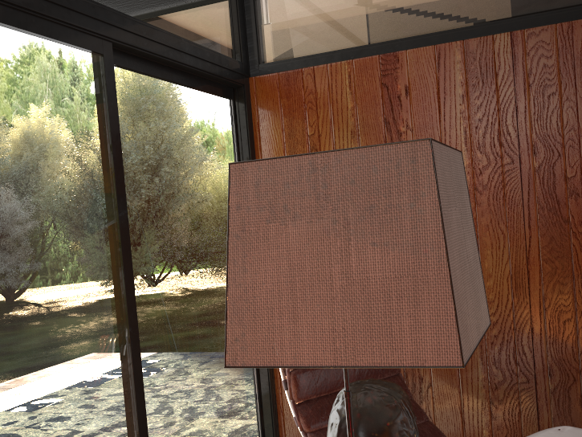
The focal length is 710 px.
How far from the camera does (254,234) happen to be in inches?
37.2

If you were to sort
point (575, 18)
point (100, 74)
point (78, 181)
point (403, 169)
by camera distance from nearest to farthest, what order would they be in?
point (403, 169)
point (78, 181)
point (100, 74)
point (575, 18)

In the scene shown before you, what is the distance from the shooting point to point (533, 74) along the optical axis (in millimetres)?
2919

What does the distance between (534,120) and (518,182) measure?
26cm

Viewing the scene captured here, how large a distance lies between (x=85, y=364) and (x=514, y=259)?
1.78 m

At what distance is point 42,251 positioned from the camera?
1.96 metres

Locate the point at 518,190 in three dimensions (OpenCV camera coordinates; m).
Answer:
(0.93, -0.11, 2.95)

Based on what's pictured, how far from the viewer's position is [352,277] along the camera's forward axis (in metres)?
0.89

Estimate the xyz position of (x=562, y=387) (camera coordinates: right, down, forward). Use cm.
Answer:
(110, 69, 290)

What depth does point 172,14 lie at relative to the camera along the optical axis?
9.07 feet

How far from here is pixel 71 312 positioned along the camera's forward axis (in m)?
2.05

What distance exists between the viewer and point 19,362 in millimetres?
1836

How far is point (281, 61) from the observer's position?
10.9ft

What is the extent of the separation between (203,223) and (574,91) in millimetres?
1567

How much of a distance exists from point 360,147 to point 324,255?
0.47 ft

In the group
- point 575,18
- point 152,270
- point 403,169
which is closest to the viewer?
point 403,169

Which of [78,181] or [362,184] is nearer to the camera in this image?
[362,184]

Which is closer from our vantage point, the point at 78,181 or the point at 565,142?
the point at 78,181

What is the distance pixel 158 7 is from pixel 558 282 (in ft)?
6.23

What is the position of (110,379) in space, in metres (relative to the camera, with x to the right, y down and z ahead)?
(-0.57, 0.50, 2.19)

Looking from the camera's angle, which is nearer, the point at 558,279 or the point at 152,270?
the point at 152,270

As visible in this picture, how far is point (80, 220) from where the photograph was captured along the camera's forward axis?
2.13 meters

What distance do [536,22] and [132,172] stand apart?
172 centimetres
